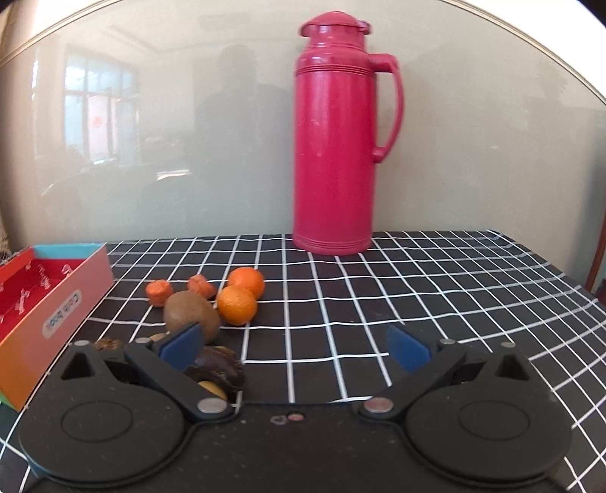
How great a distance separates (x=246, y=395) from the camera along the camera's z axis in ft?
0.624

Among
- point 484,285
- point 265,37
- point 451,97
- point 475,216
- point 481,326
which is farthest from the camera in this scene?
point 475,216

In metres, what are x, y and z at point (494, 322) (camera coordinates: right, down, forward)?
(0.222, 0.072, 0.256)

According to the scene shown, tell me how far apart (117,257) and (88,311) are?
16.8cm

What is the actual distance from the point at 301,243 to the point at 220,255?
0.417 ft

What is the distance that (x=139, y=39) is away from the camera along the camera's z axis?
0.356 meters

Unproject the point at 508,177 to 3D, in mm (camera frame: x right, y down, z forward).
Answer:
(500, -190, 512)

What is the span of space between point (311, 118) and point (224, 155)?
0.184 meters

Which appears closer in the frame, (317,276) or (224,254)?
(317,276)

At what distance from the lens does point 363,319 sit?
10.94 inches

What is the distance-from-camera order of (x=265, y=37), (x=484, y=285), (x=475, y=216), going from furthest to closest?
1. (x=475, y=216)
2. (x=265, y=37)
3. (x=484, y=285)

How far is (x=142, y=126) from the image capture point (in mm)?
433

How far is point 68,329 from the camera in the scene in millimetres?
219

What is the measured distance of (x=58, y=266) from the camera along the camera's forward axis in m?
0.315

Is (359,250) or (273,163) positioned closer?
(359,250)

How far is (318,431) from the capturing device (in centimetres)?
4.9

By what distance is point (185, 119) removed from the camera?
1.440 feet

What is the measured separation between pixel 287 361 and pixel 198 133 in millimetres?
419

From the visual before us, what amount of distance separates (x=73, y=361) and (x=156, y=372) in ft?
0.099

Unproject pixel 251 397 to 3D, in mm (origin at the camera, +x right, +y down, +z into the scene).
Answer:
(-33, 102, 188)

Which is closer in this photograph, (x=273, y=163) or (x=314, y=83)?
(x=314, y=83)

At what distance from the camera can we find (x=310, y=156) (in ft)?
1.278

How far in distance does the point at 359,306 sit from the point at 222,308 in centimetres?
14.4
